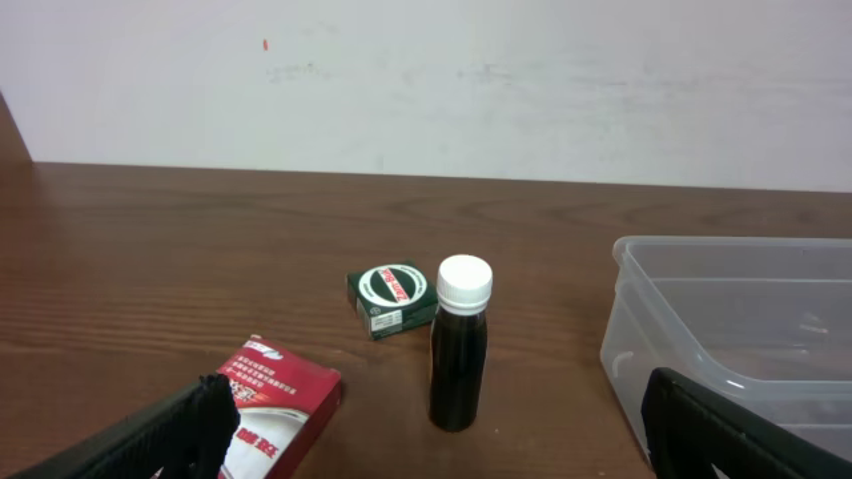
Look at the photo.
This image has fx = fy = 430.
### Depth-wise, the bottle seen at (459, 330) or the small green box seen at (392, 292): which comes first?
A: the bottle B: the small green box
A

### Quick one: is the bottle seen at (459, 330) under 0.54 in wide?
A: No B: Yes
A

